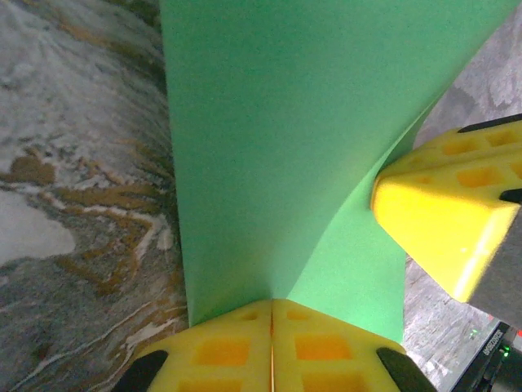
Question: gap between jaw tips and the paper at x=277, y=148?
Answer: Approx. 0.050 m

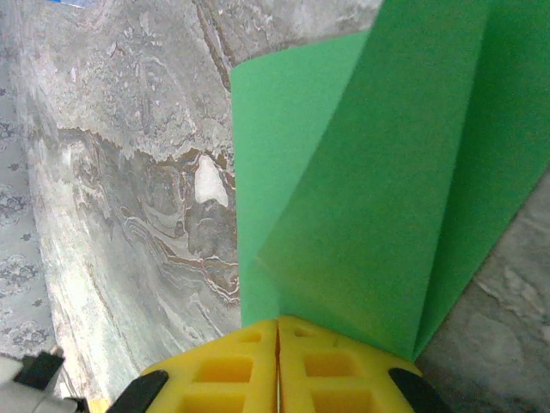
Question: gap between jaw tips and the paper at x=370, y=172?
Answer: Approx. 0.054 m

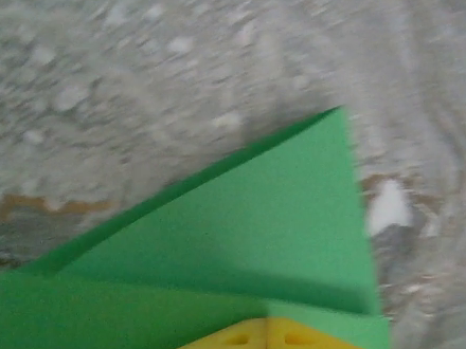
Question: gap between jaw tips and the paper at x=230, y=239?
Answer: Approx. 0.024 m

